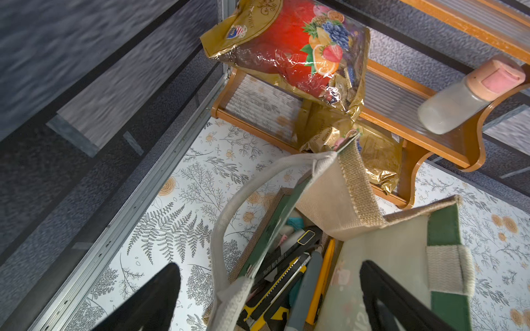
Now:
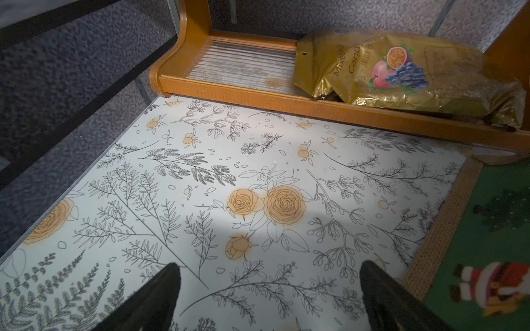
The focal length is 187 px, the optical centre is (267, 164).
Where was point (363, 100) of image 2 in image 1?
hidden
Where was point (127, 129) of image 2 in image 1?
[195, 139]
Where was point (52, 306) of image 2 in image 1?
[176, 223]
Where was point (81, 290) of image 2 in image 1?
[186, 220]
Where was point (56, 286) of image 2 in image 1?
[176, 216]
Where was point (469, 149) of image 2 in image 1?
hidden
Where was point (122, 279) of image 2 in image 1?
[201, 219]
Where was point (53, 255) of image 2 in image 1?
[172, 203]
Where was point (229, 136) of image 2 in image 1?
[250, 157]
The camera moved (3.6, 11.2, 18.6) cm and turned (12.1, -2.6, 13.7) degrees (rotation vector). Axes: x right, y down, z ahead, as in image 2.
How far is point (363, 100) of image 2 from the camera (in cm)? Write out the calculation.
Match in image 1: hidden, so can't triangulate
Depth ~ 22.3 cm
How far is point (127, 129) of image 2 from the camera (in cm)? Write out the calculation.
Match in image 1: (195, 139)
Lens distortion: small
Corrected for the turn = (195, 139) rotated by (-12.1, 2.6, -13.7) degrees = (205, 195)
Parallax in x = 205 - 127 = 78 px
Pixels from centre = 205 - 267 = -62 px
Depth = (focal length * move right - pixels from centre * move ahead) / parallax = (187 * 3.6 - (-62) * 18.6) / 78 = (673.2 - (-1153.2)) / 78 = 1826.4 / 78 = 23.4 cm
